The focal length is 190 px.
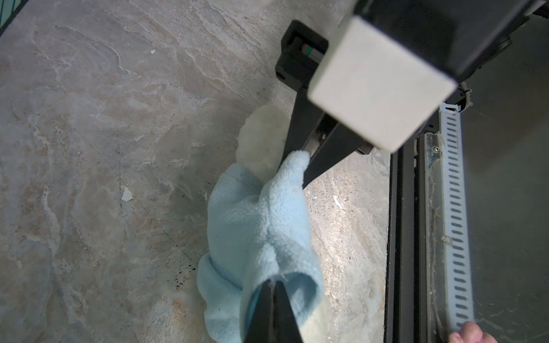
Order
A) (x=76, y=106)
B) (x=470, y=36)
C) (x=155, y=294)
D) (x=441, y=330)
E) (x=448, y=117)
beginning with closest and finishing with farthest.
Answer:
(x=470, y=36) → (x=155, y=294) → (x=441, y=330) → (x=76, y=106) → (x=448, y=117)

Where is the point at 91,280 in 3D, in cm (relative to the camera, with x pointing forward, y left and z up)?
(24.5, 23.9, -13.3)

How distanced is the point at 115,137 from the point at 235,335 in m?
0.318

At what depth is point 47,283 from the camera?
239 millimetres

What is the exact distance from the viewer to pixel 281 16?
0.413 metres

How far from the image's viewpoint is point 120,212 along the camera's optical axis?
0.894 feet

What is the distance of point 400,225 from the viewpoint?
31.2 centimetres

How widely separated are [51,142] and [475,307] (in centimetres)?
67.3

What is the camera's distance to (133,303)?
0.797ft

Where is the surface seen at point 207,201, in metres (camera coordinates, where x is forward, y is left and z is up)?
(0.289, 0.101, -0.043)

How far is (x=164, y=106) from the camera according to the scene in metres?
0.327

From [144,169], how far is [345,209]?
31.7 centimetres

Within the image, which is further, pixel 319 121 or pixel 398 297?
pixel 398 297

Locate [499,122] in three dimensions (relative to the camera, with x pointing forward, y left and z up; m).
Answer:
(0.389, -0.435, 0.089)

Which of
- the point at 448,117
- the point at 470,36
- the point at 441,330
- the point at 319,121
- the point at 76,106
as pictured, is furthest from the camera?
the point at 448,117

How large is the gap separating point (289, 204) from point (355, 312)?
246 millimetres

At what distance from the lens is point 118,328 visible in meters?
0.234

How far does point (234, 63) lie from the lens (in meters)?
0.367

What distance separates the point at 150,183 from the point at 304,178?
0.256m

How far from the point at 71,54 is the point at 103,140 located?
0.173m

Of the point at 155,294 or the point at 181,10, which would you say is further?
the point at 181,10

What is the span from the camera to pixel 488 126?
0.383 meters

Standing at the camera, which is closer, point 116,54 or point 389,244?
point 389,244
